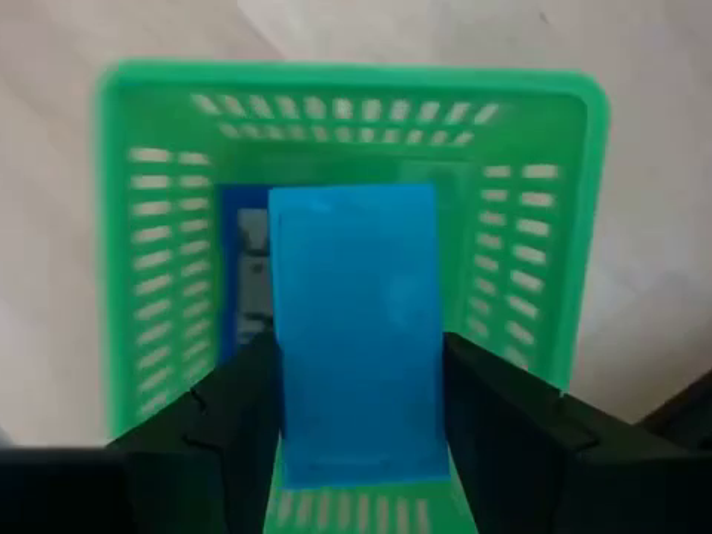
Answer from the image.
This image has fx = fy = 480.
(1) Edge to edge, how wide is the plain blue block at (x=353, y=232)? Measure in cm. Round it. Just the number.
Solution: 3
(2) What distance is there between the green tray at (x=491, y=134) and the plain blue block at (x=353, y=232)? Measure in cm. Round it. Just the number.
Solution: 6
(3) what length is the plain blue block at (x=353, y=232)
Measure in cm. Round it. Just the number.
Solution: 6
(4) Which has the larger depth value, the green tray or the plain blue block at (x=353, y=232)?
Solution: green tray
